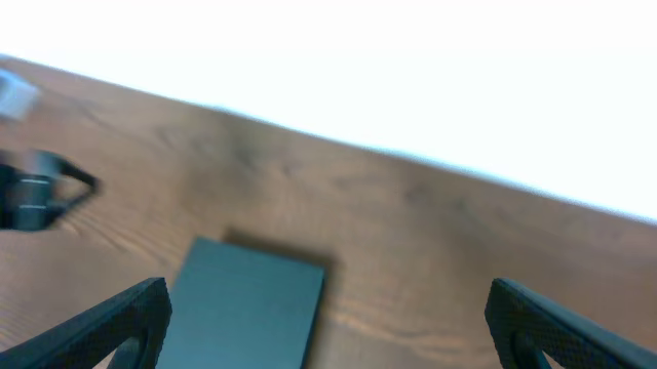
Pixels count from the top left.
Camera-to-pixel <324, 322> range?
about 515 mm
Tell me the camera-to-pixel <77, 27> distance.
about 658 mm
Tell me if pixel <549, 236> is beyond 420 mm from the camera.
yes
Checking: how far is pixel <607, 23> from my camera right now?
about 372 mm
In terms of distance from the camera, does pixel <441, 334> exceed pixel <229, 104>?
no
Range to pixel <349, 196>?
about 630 mm
